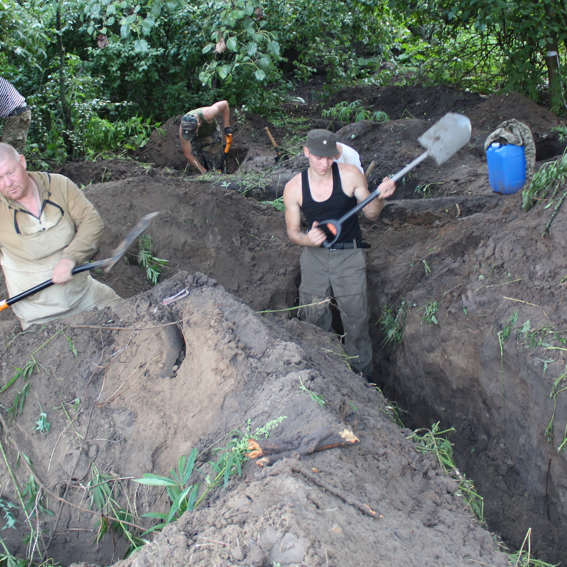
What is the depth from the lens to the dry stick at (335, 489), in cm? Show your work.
Edges: (289, 462), (379, 518)
Actual size across the line of sight ≈ 38.4 cm
Size in pixels = √((379 − 289)² + (518 − 462)²) = 106 px
Focal length ≈ 650 px
Depth = focal length × actual size / size in pixels = 650 × 38.4 / 106 = 235.5 cm
